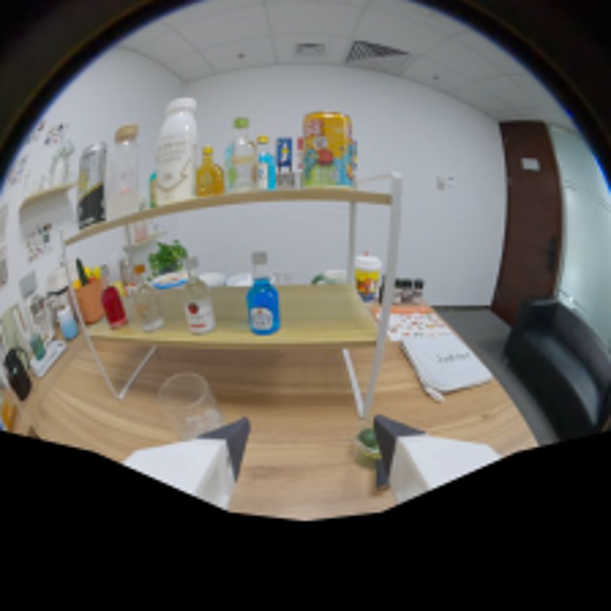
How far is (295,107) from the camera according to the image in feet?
4.914

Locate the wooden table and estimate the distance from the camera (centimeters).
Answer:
(293, 410), 37.3 centimeters

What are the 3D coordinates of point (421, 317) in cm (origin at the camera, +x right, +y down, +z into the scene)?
(35.2, 3.2, 66.6)

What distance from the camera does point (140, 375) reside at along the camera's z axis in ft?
1.386

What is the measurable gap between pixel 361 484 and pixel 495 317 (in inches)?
115.40

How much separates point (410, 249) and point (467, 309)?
1127mm

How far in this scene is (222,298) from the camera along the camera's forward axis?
400 mm

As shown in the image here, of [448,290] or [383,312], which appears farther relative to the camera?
[448,290]

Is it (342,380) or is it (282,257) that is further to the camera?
(282,257)

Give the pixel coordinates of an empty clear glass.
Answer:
[186,405]

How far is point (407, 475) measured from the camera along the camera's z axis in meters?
0.071

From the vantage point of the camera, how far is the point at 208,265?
209.9cm

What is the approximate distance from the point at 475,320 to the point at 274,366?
2540 millimetres

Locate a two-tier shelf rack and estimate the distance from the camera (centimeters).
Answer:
[279,197], 21.1 centimeters

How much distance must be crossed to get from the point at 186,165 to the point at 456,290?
2747mm

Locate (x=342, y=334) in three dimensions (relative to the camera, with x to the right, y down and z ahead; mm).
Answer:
(46, 34, 297)

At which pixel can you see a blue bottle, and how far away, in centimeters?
[263,304], 27.6 centimeters

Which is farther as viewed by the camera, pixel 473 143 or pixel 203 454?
pixel 473 143

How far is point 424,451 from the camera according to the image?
0.246 ft

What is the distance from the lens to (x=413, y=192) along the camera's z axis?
184.0 centimetres

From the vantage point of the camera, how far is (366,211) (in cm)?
192.5
